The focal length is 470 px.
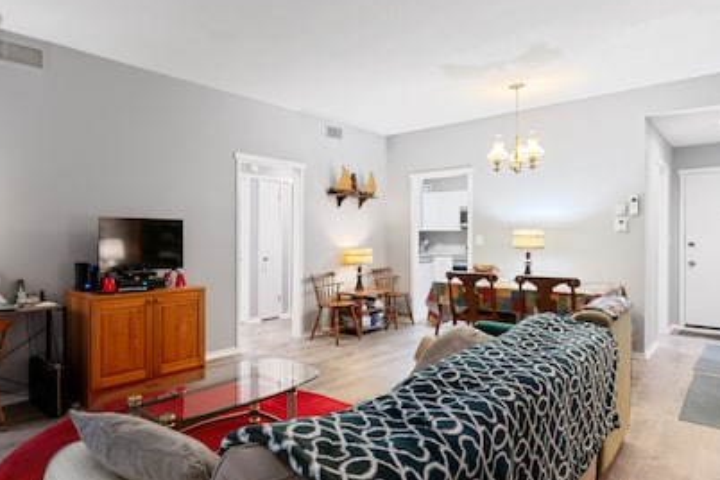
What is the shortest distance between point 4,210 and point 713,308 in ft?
27.0

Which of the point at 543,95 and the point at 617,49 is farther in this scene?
the point at 543,95

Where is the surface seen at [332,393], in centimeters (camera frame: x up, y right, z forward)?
(-123, -25, 378)

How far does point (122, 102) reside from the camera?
3.90m

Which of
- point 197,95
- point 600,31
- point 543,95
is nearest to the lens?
point 600,31

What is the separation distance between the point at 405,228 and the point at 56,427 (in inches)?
205

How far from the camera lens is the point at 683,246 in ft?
23.5

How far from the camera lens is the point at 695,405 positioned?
156 inches

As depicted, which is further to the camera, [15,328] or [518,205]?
[518,205]

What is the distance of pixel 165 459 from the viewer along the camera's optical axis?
103cm

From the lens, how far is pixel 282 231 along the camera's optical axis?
305 inches

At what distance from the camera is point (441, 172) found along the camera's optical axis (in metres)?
6.76

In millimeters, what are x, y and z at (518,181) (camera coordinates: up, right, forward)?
(716, 1872, 6195)

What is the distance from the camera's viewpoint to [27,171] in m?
3.28

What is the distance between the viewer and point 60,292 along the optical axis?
3.48m

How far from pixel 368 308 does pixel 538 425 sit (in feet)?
15.6

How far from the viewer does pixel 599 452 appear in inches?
97.9

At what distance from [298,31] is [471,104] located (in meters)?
2.84

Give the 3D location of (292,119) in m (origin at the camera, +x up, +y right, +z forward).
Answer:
(1.46, -0.85, 5.62)

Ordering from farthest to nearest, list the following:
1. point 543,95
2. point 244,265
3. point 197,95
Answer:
point 244,265 → point 543,95 → point 197,95

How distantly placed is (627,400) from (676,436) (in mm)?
509

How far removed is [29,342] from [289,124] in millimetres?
3580
